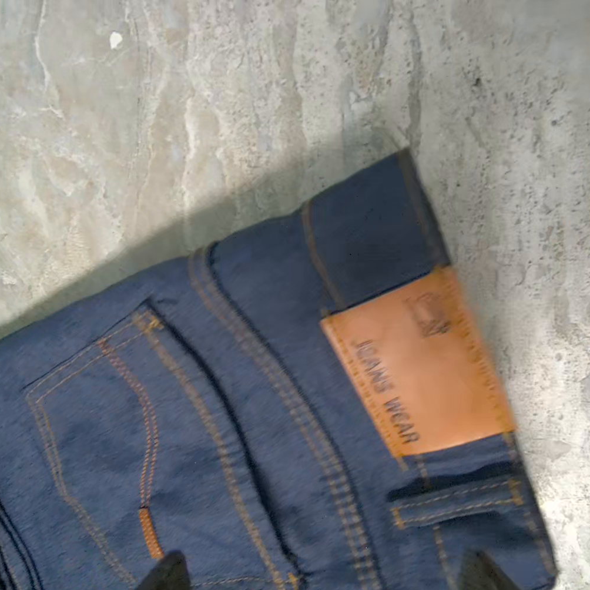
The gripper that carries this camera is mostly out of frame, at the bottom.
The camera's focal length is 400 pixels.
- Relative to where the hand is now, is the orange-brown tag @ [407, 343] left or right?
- Right.
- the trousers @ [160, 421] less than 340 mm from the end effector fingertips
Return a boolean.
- True
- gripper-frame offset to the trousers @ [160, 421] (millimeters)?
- Left: 84 mm; down: 39 mm; forward: 110 mm.
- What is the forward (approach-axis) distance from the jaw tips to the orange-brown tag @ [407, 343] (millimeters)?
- 86 mm.
